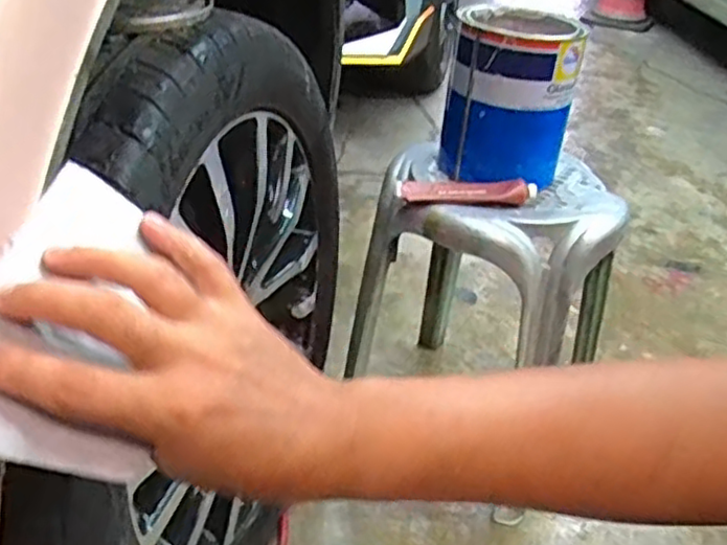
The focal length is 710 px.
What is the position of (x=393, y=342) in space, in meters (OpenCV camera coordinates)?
(0.060, 0.138, 1.403)

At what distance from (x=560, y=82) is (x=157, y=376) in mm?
693

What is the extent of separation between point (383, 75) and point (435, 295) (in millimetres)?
1250

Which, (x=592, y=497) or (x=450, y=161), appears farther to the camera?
(x=450, y=161)

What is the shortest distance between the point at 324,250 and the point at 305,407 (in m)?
0.686

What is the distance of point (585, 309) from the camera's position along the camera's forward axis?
1.120 metres

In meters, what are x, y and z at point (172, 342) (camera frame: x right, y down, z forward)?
(-0.083, 0.030, 0.314)

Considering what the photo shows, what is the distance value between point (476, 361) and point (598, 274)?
357mm

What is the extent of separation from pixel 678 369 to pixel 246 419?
220 millimetres

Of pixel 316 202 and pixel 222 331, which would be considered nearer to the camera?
pixel 222 331

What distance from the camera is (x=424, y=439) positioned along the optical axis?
0.337 meters

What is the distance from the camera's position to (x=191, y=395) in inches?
12.15

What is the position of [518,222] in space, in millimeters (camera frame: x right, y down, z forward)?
(189, -61, 859)

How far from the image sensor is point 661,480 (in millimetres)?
344

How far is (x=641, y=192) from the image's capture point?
6.809ft

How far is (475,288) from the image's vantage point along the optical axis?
152.3 centimetres

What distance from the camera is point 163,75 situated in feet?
1.816

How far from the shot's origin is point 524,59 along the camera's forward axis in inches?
32.88

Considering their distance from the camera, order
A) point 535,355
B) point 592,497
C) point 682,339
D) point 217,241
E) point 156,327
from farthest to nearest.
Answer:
1. point 682,339
2. point 535,355
3. point 217,241
4. point 592,497
5. point 156,327

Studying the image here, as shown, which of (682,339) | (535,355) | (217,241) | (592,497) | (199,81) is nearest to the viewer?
(592,497)

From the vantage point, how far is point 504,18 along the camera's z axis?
3.118ft

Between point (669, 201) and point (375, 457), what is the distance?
193.6 cm

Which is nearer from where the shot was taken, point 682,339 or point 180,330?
point 180,330
